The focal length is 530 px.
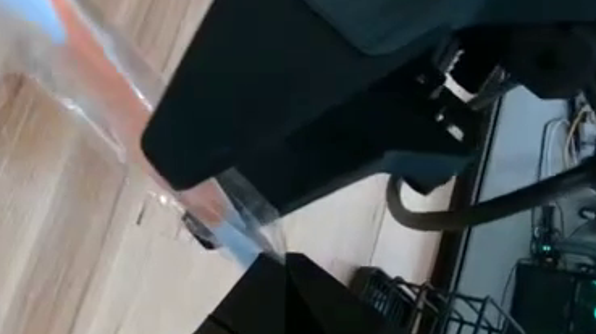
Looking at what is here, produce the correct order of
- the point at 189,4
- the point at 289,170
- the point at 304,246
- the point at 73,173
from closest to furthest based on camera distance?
the point at 289,170
the point at 73,173
the point at 189,4
the point at 304,246

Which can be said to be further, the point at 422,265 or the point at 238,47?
the point at 422,265

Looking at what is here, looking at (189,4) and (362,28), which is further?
(189,4)

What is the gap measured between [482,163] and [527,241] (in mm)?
2588

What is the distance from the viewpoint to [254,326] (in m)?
0.07

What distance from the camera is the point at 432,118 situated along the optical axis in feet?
0.48

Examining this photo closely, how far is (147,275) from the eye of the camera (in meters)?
0.28

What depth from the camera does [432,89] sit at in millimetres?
150

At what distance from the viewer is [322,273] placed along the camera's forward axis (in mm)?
94

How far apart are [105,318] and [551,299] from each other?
290.9cm

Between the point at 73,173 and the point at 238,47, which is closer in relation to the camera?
the point at 238,47

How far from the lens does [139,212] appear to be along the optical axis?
27.4 centimetres

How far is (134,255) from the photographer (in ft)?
0.90

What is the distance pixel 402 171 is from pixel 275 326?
0.287 ft

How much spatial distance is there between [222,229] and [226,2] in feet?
0.19

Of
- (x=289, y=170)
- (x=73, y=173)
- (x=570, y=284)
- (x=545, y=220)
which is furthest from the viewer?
(x=545, y=220)

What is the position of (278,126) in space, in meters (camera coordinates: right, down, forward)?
(-0.003, -0.006, 0.080)

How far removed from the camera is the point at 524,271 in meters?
2.88

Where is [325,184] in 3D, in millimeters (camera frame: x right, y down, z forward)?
(6, 5, 134)

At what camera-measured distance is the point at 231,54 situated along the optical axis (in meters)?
0.08

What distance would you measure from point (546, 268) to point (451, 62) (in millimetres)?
2997

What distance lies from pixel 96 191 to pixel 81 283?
1.85 inches

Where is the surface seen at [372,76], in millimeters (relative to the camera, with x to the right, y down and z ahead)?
(11, -14, 81)
